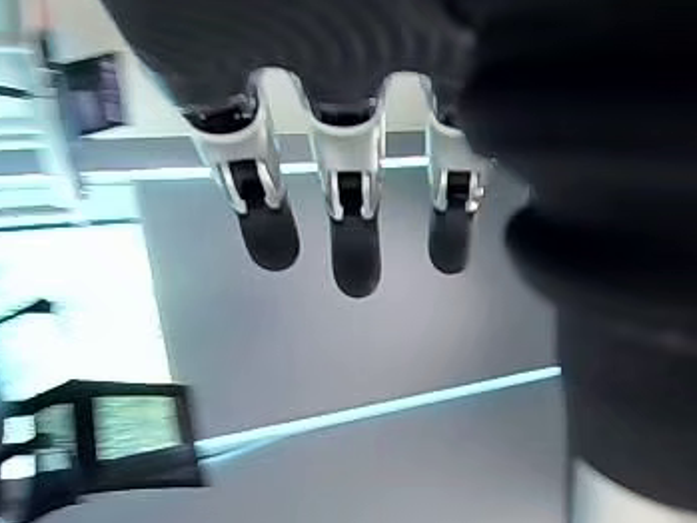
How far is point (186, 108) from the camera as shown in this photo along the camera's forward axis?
11.0 cm

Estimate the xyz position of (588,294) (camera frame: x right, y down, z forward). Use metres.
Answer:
(0.025, 0.003, 0.061)

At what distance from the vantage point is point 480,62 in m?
0.065

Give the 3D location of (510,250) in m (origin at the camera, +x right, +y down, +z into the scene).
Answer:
(0.021, -0.001, 0.075)

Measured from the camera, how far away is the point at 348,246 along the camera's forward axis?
0.646 ft

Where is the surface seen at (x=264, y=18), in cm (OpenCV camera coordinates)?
(-0.9, -2.8, 7.8)

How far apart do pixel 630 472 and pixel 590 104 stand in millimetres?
42

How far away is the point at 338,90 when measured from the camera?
88mm

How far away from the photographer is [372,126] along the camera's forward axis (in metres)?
0.156

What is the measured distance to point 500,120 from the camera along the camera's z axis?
6.4 cm

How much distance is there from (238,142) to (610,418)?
106 millimetres

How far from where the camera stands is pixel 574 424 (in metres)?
0.073

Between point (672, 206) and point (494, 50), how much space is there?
2.3 cm

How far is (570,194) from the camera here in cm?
6.2

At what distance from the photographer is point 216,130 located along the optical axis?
139 mm
